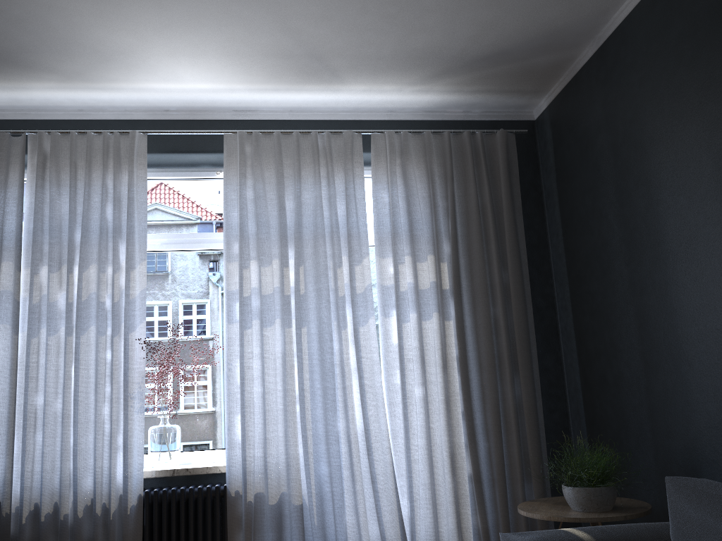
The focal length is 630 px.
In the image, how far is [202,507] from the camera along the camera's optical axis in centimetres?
339

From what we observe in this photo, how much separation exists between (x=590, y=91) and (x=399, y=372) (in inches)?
75.1

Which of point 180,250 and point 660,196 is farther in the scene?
point 180,250

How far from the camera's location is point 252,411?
135 inches

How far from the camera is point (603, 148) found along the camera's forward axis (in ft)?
11.0

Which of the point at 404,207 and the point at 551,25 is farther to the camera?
the point at 404,207

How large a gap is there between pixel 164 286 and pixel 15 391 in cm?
102

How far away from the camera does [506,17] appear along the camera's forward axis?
3143 mm

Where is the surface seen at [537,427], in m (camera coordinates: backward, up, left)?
(-3.61, -0.85, -1.02)

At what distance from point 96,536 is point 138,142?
2171 mm

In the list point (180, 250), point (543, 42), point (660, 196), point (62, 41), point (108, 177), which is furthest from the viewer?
point (180, 250)

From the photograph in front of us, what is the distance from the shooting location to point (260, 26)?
310cm

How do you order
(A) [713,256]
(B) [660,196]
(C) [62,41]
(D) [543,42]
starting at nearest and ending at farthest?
(A) [713,256] < (B) [660,196] < (C) [62,41] < (D) [543,42]

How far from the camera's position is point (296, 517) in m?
3.33

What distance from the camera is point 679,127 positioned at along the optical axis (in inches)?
107

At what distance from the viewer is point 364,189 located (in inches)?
150

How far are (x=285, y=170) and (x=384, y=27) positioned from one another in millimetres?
1036

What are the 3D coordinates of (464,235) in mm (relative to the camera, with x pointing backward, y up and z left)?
(-3823, 275, -632)

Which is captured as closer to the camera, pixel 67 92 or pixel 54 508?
pixel 54 508

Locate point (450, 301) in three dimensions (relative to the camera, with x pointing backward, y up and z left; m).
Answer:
(-3.68, -0.13, -0.53)

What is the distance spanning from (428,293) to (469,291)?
27cm

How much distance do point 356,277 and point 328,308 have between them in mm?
244

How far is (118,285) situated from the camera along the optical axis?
11.4 feet
